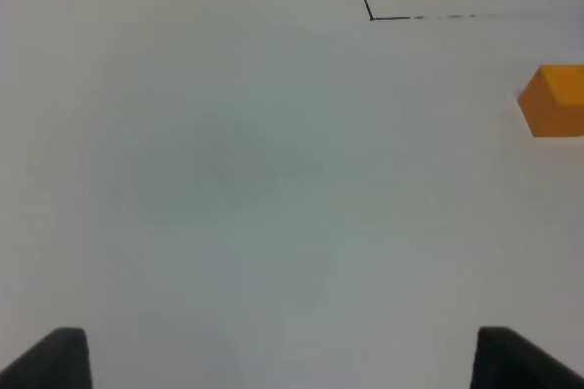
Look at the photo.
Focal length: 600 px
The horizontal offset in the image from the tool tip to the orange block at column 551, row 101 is 20 centimetres right.
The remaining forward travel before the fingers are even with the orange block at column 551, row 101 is 33 centimetres.
